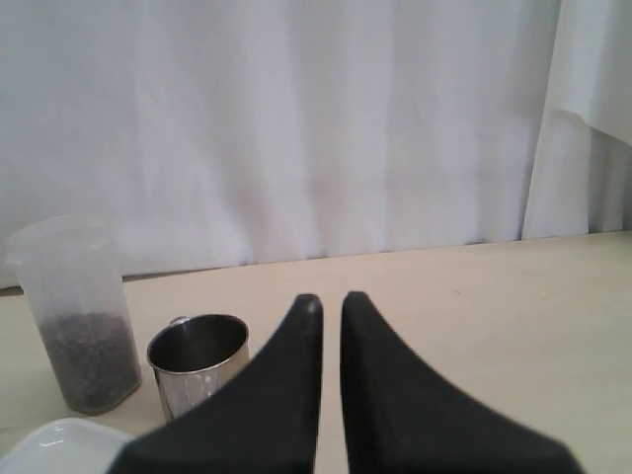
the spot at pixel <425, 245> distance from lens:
74.5 cm
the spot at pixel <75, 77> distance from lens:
62.7 cm
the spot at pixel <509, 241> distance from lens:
75.1 cm
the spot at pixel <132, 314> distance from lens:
62.0 cm
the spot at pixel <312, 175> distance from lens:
69.1 cm
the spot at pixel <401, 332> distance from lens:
54.0 cm
